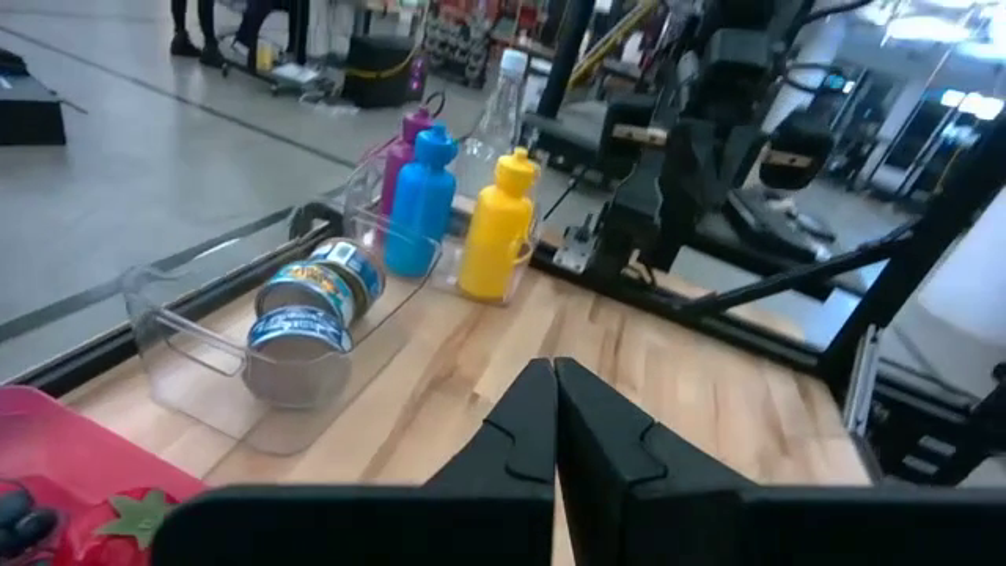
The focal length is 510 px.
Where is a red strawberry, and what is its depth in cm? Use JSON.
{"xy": [110, 532], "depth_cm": 25.7}
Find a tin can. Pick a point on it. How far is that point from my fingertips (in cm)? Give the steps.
Where the fingertips would meet: at (554, 376), depth ≈ 11.0 cm
Tin can: at (294, 376), depth ≈ 40.2 cm
Ahead = object depth - fingertip depth = 40.2 - 11.0 = 29.2 cm
Right of the fingertips ≈ -17.8 cm
Down from the fingertips ≈ 5.1 cm
Straight-line distance = √(ahead² + right² + down²) = √(29.2² + (-17.8)² + 5.1²) = 34.6 cm
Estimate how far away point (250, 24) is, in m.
4.214
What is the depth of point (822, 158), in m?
0.425
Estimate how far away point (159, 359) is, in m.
0.436
